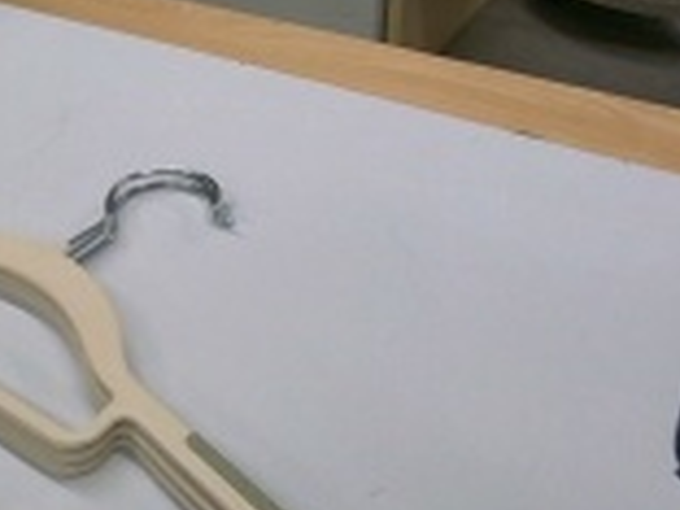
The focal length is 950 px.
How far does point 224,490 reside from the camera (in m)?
0.29

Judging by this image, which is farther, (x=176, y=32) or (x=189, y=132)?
(x=176, y=32)

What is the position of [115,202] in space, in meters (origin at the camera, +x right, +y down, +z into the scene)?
(-0.098, -0.023, 0.406)

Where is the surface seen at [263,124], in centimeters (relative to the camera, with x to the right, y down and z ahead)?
(-3.8, -6.4, 46.3)

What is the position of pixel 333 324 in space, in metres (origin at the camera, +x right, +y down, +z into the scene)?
(-0.004, 0.025, 0.352)

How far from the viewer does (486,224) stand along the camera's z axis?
1.326 feet

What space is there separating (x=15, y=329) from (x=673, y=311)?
0.779 ft

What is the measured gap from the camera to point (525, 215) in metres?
0.41

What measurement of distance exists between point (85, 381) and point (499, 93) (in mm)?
300

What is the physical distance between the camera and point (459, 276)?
377mm

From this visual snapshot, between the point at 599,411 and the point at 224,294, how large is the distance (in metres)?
0.13

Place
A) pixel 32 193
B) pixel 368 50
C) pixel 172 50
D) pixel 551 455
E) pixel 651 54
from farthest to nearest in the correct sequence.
pixel 651 54 → pixel 368 50 → pixel 172 50 → pixel 32 193 → pixel 551 455

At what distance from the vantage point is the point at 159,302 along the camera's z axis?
357 mm

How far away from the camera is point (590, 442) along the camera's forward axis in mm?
316

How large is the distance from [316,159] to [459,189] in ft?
0.21

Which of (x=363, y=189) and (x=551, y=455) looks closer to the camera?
(x=551, y=455)

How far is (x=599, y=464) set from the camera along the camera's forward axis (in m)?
0.31

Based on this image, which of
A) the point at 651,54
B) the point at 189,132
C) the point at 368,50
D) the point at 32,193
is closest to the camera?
the point at 32,193

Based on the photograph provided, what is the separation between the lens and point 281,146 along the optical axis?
1.473 feet

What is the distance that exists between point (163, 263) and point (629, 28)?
1.77m

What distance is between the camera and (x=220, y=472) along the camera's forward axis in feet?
0.95

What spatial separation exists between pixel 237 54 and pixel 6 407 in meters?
0.32

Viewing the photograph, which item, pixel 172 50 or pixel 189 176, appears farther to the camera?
pixel 172 50
